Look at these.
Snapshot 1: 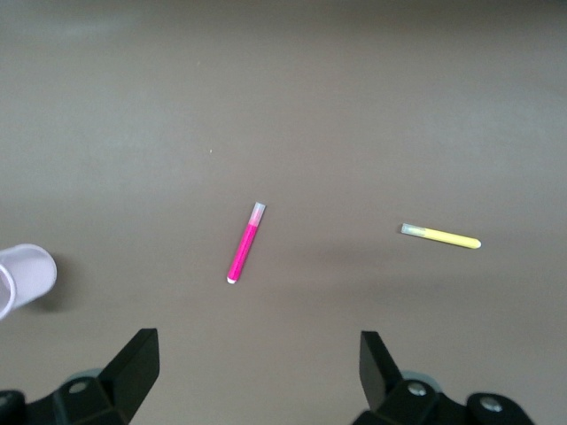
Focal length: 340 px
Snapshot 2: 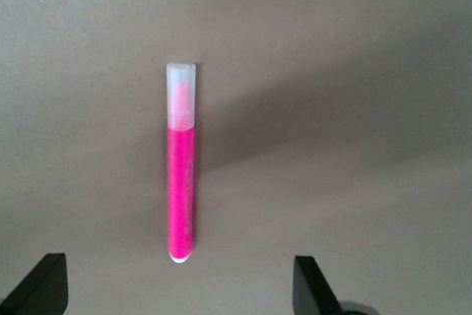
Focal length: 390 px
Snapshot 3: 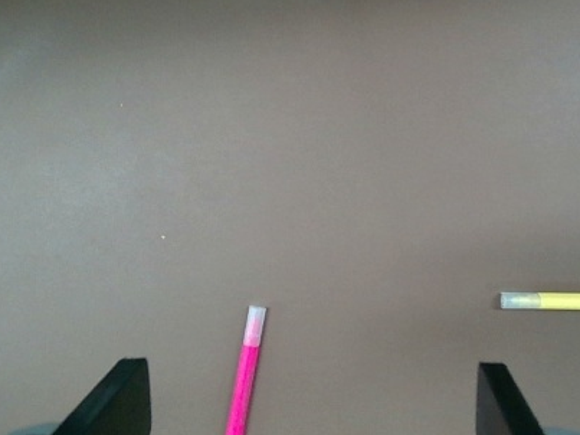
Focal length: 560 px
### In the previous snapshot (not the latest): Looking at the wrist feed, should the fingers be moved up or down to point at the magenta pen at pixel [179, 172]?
up

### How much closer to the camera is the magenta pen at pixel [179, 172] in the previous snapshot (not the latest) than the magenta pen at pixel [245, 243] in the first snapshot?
11.8 inches

